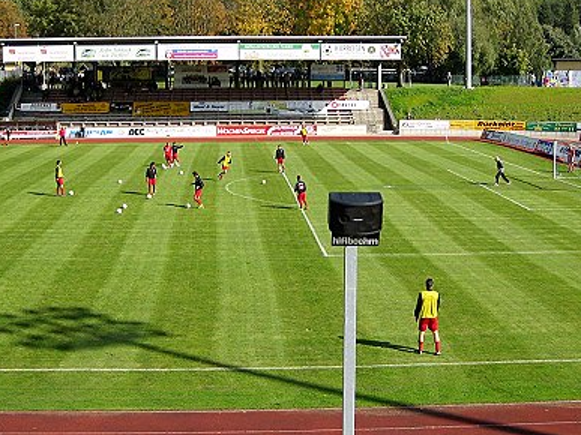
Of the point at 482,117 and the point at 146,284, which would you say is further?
the point at 482,117

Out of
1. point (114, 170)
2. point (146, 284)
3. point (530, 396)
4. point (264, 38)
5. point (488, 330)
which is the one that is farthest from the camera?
point (264, 38)

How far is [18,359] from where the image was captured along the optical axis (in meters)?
18.1

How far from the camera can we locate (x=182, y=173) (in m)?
44.3

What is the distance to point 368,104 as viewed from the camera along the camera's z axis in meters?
74.5

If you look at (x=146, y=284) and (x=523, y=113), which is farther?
(x=523, y=113)

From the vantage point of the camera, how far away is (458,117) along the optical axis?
75753 millimetres

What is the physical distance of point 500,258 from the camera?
86.5ft

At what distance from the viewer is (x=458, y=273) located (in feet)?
80.7

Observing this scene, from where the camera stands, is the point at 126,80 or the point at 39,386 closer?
the point at 39,386

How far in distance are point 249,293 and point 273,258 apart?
3719mm

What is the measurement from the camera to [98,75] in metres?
77.8

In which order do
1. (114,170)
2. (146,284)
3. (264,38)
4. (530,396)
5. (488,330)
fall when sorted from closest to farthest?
(530,396)
(488,330)
(146,284)
(114,170)
(264,38)

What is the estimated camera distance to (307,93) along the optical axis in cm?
7559

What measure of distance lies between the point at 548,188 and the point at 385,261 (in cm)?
1681

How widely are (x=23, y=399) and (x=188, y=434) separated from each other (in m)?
3.41

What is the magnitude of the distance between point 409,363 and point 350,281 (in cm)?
903

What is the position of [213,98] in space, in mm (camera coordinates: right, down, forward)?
(-6460, -10069, 75255)

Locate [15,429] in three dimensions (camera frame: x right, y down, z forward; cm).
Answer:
(-447, 345, 1467)

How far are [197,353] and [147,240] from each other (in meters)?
10.7

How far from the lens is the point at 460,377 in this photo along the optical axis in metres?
17.2

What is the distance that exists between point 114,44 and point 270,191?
33.7 meters

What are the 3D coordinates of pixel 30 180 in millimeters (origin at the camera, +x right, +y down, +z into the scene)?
(-12223, -1727, 41907)
